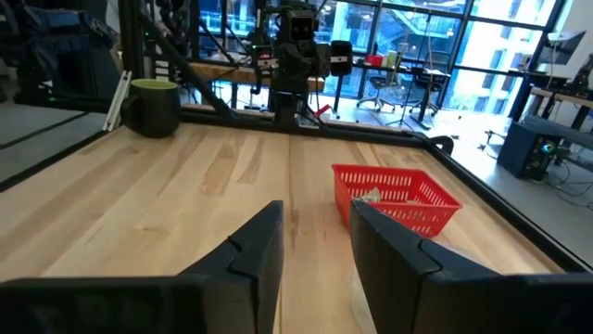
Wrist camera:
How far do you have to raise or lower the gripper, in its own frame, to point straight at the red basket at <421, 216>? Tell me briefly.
Move 5.5 in down.
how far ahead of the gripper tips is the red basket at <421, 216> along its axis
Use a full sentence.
The fingertips would draw level with the red basket at <421, 216> after a forward move of 9.4 in.
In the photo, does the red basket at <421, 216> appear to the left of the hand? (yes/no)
no
